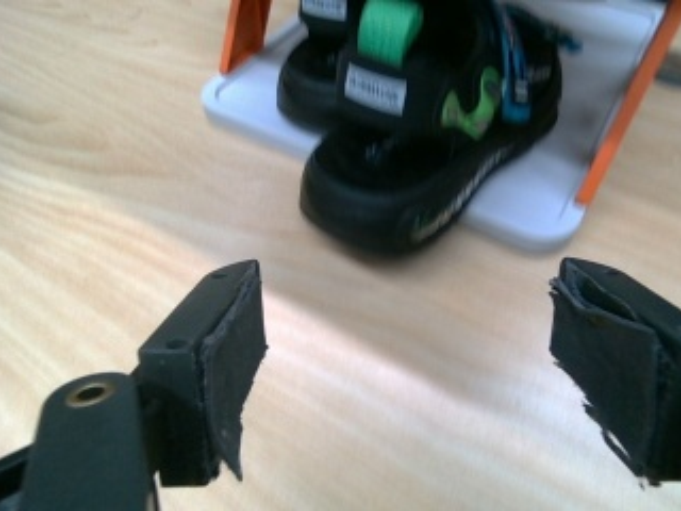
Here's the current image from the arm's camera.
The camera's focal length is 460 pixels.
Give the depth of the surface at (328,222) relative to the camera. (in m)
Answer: 0.211 meters
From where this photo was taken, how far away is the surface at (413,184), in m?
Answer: 0.204 meters
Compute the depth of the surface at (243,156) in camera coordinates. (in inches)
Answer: 10.9 inches
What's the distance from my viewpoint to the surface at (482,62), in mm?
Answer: 204 millimeters
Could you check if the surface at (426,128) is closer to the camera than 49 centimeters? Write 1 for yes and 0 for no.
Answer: 1
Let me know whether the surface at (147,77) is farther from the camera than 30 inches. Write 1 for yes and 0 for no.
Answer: 0
